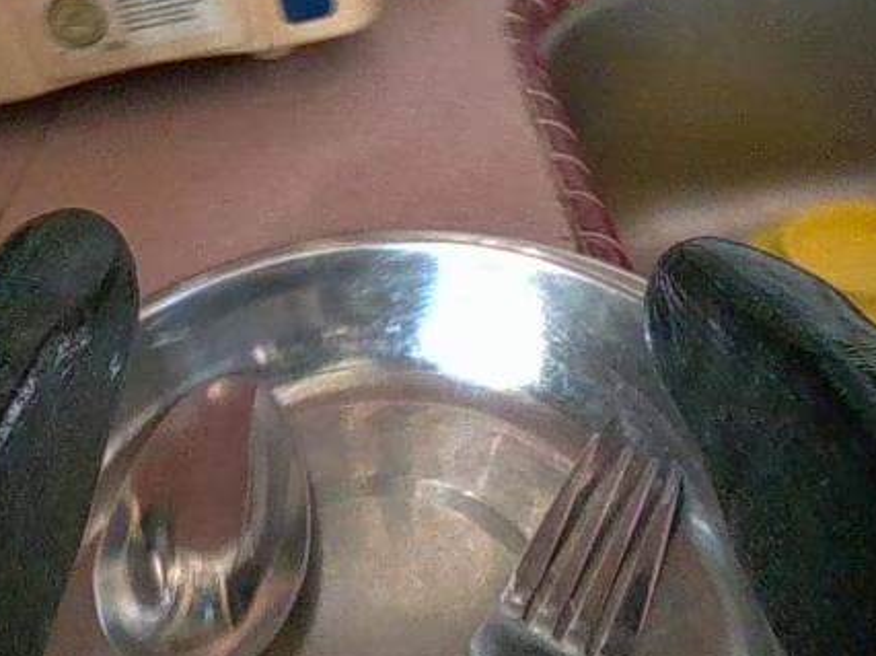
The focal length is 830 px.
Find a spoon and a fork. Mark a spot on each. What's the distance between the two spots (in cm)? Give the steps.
Spoon: pixel (200, 568), depth ≈ 15.3 cm
Fork: pixel (552, 650), depth ≈ 14.8 cm
Offset across the image ≈ 6.5 cm
Depth offset = 15.3 - 14.8 = 0.5 cm
Total distance = sqrt(offset across the image^2 + depth offset^2) = sqrt(6.5^2 + 0.5^2) = 6.5 cm
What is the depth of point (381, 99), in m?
0.295
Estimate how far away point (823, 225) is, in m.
0.357
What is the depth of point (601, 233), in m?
0.232
